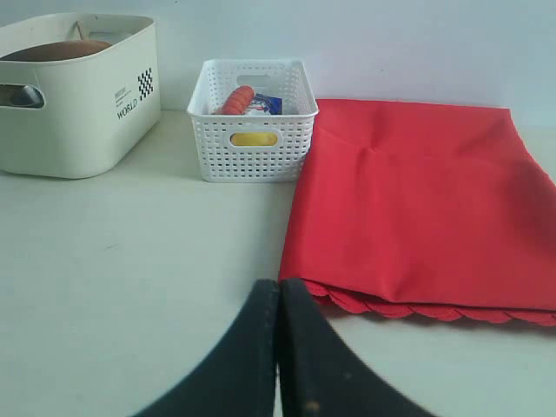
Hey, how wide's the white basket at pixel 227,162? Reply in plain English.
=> The width across the white basket at pixel 227,162 works out to 13.1 centimetres.
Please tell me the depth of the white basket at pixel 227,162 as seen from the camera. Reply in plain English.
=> The white basket at pixel 227,162 appears at a camera distance of 49.6 centimetres.
